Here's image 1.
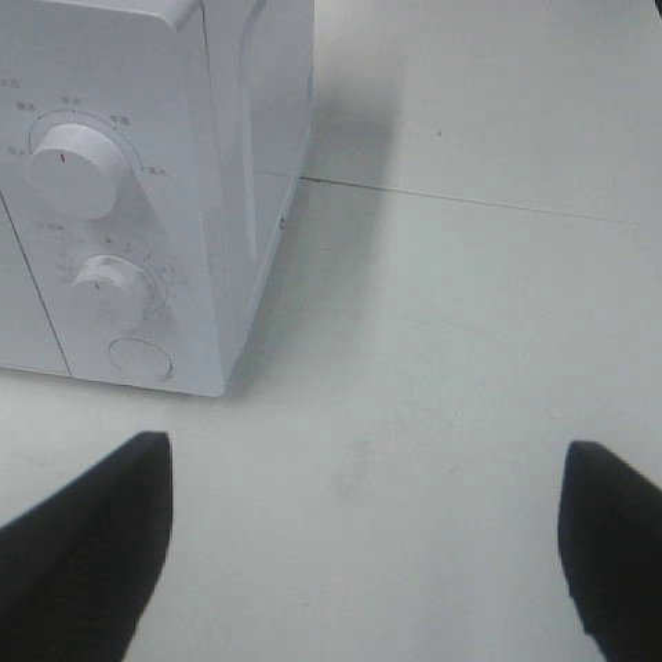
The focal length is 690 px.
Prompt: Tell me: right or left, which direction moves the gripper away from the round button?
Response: Right

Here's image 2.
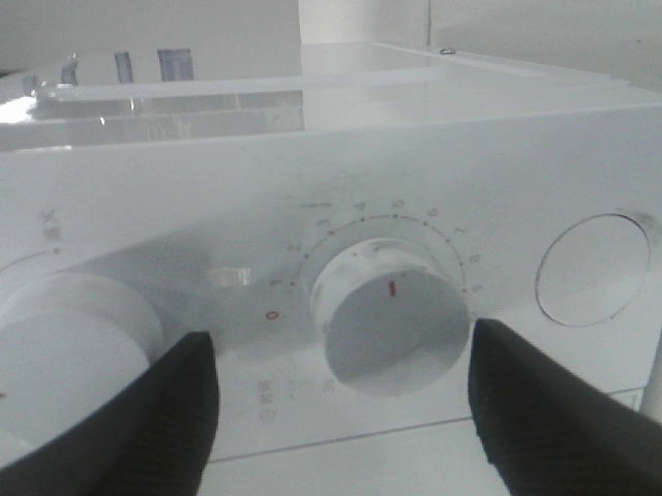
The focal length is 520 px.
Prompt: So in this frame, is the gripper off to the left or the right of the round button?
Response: Left

